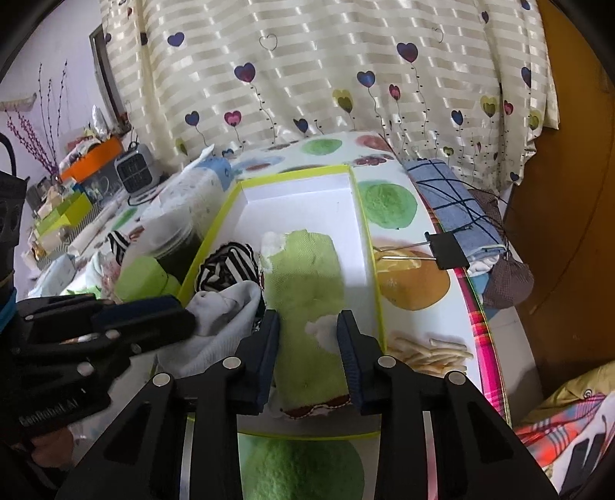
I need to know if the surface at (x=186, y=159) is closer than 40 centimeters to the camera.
no
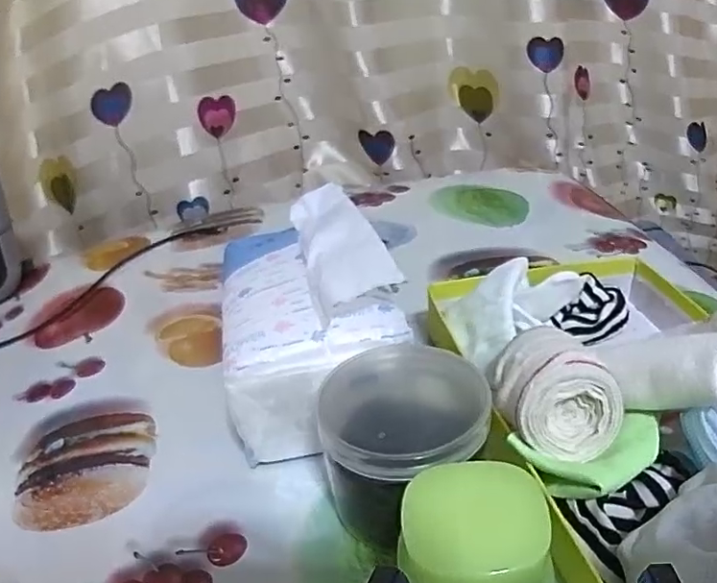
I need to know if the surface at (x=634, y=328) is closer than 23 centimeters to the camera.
no
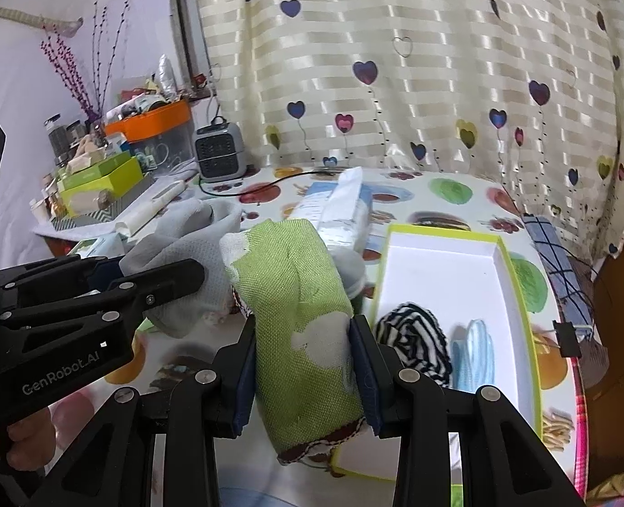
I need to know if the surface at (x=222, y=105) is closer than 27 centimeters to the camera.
no
